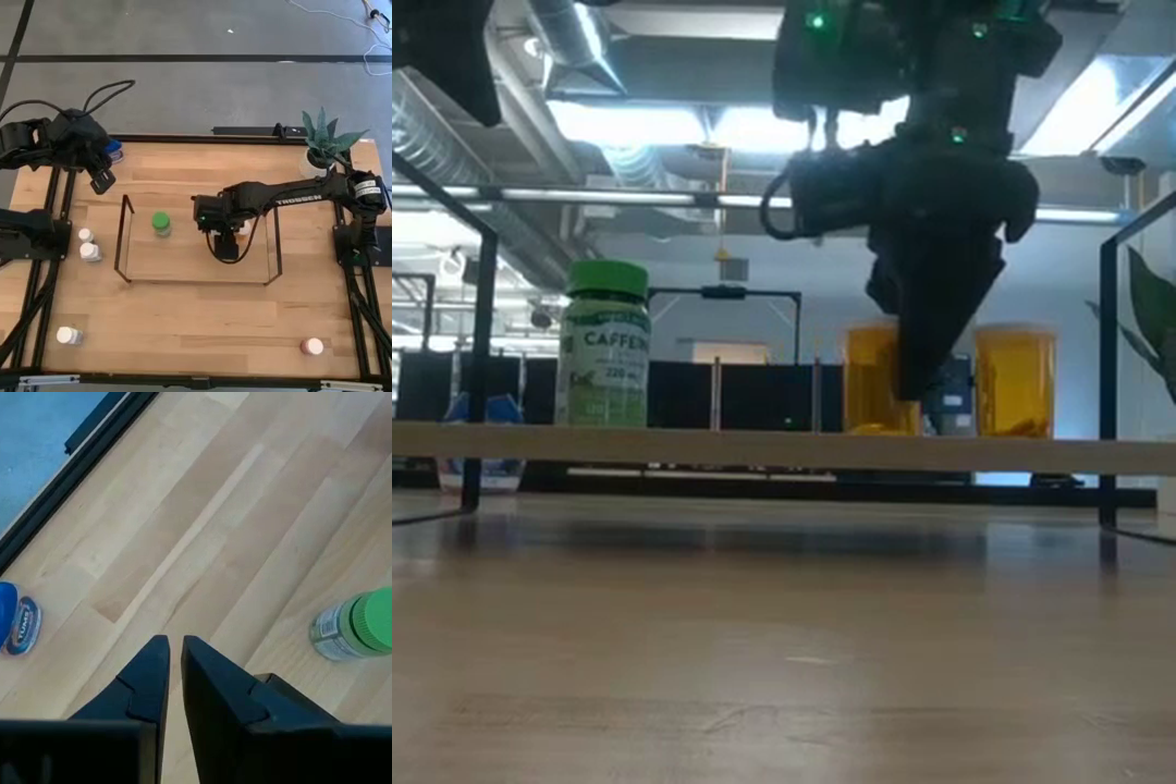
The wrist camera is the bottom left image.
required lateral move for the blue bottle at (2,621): left
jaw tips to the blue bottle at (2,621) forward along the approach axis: 0.19 m
